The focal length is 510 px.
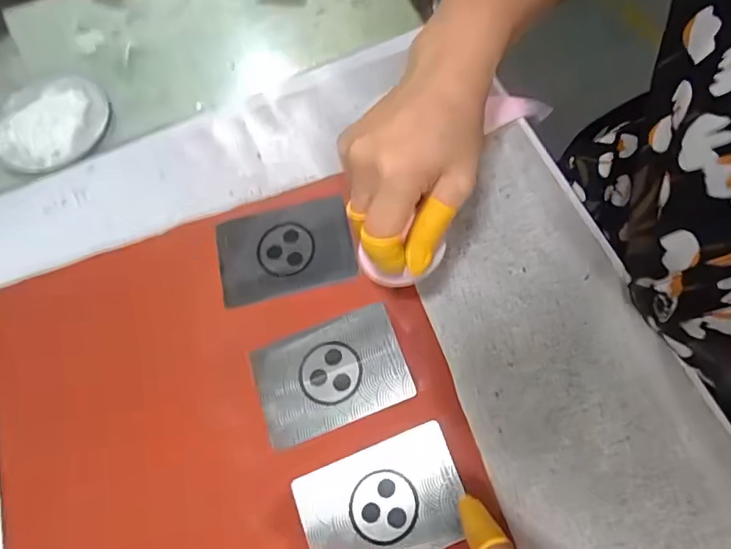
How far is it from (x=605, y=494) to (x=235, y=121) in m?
0.35

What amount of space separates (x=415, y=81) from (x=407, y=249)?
8.6cm

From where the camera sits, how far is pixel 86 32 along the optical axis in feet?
1.53

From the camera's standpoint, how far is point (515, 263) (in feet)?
1.06

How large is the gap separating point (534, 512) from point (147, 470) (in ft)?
0.86

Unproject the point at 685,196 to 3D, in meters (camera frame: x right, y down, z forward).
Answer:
(0.137, -0.034, 0.200)

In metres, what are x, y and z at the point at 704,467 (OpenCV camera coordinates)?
(0.191, 0.108, 0.261)

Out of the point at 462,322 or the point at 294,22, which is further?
the point at 294,22

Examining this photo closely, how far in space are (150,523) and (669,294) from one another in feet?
1.15

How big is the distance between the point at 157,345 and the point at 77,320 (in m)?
0.05

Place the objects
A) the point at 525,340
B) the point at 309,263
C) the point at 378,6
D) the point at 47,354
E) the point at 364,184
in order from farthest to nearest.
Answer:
the point at 378,6 > the point at 47,354 > the point at 309,263 > the point at 525,340 > the point at 364,184

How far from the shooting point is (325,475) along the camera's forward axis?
11.38 inches

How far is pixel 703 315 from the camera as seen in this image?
0.641 ft

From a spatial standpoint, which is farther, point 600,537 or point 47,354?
point 47,354

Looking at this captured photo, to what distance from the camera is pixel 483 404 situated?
0.30 m

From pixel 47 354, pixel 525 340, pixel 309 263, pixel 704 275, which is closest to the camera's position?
pixel 704 275

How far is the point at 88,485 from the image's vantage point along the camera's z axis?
1.195 feet

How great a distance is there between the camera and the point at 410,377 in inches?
11.78

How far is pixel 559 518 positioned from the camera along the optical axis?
26.7cm

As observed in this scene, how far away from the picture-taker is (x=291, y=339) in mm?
323

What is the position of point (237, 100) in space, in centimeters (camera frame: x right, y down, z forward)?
(-9.4, -13.2, 40.8)

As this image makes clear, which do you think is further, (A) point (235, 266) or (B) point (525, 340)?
(A) point (235, 266)
